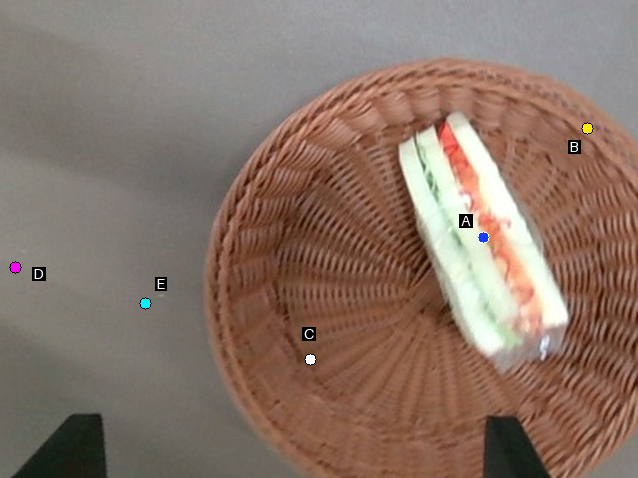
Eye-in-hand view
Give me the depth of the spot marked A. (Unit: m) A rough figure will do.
0.34 m.
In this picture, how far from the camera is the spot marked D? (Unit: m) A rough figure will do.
0.47 m.
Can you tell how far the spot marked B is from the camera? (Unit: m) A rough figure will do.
0.36 m.
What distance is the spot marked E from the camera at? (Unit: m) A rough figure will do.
0.47 m.
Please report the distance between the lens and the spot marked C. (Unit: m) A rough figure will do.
0.46 m.
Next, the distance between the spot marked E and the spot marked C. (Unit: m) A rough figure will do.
0.13 m.
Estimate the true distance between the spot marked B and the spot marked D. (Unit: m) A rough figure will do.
0.40 m.
